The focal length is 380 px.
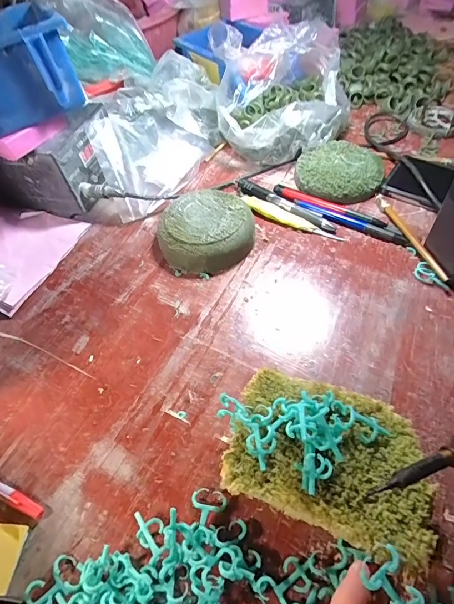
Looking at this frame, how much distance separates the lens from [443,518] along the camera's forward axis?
0.844 ft

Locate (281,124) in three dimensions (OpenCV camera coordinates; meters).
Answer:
(0.067, -0.221, 0.470)

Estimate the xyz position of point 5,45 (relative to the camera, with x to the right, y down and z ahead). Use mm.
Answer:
(-202, -235, 345)

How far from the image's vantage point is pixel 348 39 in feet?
2.23

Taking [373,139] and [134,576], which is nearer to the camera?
[134,576]

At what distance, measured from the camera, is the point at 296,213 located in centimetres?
44.4

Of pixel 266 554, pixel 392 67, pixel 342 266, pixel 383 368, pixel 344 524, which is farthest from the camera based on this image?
pixel 392 67

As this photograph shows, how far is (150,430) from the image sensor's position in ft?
1.01

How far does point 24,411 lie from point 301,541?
24.6 centimetres

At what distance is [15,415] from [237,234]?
267 mm

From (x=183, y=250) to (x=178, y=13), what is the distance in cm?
53.3

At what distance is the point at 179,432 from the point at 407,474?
16.8 cm

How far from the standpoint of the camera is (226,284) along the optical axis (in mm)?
395

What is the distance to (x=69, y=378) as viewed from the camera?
0.34 metres

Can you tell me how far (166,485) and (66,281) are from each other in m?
0.24

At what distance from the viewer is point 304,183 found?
18.38 inches

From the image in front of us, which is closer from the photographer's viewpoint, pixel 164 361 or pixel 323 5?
pixel 164 361

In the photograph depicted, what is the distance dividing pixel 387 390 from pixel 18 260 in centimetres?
40.9

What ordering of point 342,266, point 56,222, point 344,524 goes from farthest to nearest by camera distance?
point 56,222
point 342,266
point 344,524

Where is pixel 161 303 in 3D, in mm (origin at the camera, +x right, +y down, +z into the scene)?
(-67, 1, 387)

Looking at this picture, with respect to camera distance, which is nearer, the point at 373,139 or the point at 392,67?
the point at 373,139

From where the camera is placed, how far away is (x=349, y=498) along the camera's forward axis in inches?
9.20

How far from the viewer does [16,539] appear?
0.857ft
